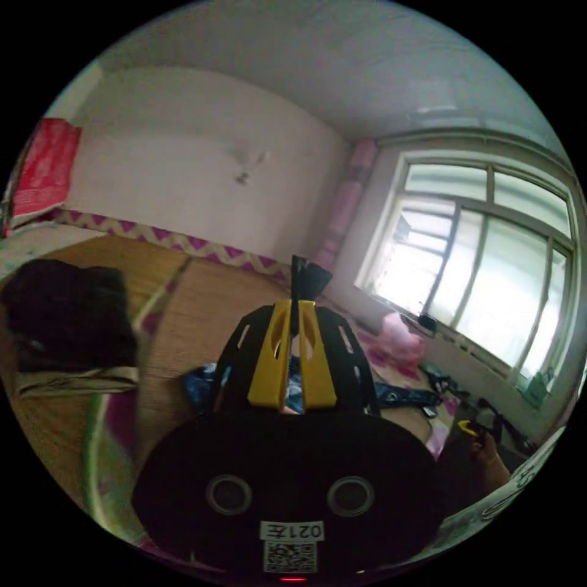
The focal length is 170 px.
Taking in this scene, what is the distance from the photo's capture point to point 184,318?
79.4 centimetres

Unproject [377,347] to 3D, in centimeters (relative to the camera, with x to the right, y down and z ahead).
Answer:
(64.6, 38.9, 126.9)

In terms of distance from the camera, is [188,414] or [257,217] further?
[257,217]

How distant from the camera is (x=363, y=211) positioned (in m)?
2.098

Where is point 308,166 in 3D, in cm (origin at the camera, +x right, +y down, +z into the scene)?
(16.0, -192.2, 207.6)

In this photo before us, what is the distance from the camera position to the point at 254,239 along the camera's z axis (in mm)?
2279

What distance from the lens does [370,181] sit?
201.9 cm

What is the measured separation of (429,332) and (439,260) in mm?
823

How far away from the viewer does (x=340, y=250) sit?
2.442m

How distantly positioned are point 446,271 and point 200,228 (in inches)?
116.05

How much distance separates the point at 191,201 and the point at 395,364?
2.775 meters

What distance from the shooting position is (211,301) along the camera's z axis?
110.2cm

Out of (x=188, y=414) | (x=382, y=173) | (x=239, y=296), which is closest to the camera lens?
(x=188, y=414)

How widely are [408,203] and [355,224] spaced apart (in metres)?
0.809

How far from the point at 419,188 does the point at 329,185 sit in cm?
132.7

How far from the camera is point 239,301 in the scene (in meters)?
1.277

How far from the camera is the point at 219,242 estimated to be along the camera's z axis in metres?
2.081

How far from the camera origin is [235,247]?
2.207 m

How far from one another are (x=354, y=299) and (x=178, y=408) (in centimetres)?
207.7

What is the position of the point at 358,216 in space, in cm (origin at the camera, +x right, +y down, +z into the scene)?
(85.8, -114.7, 217.0)

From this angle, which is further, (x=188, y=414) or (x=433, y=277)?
(x=433, y=277)

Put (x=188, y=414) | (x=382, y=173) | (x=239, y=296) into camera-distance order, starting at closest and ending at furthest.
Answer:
(x=188, y=414) < (x=239, y=296) < (x=382, y=173)
